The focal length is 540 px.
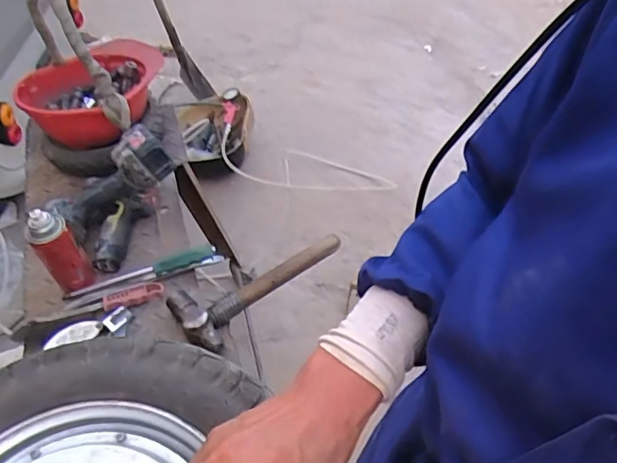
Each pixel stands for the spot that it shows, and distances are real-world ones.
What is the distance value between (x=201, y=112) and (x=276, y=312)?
124.1cm

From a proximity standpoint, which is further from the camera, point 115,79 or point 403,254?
point 115,79

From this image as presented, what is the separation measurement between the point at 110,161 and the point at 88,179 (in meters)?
0.056

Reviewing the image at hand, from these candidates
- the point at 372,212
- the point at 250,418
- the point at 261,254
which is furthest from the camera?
the point at 372,212

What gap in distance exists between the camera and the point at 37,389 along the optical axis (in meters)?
0.450

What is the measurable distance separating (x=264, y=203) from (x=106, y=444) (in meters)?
1.671

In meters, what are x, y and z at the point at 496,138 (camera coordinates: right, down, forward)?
(0.138, -0.068, 0.398)

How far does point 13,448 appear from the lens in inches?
17.25

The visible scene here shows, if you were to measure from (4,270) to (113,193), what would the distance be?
111.0 centimetres

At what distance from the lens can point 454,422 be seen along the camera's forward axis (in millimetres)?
318

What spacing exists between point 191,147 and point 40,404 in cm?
194.6

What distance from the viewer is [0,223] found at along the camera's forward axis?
212.7cm

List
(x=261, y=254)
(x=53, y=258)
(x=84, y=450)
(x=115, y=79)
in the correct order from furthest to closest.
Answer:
(x=261, y=254) > (x=115, y=79) > (x=53, y=258) > (x=84, y=450)

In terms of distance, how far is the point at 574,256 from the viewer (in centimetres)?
23.6

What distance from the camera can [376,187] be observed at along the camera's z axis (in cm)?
213.4

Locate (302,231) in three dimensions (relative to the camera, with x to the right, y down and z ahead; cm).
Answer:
(-2.5, 0.1, 206.2)

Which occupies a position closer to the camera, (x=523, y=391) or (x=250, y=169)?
(x=523, y=391)

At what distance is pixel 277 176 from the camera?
231.4 centimetres

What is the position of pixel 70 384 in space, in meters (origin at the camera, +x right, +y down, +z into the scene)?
(-0.199, 0.128, 0.452)

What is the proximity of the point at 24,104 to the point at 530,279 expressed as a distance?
3.390 feet

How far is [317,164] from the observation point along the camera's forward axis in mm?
2231

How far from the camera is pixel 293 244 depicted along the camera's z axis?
2.043 metres

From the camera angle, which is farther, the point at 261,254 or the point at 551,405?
the point at 261,254
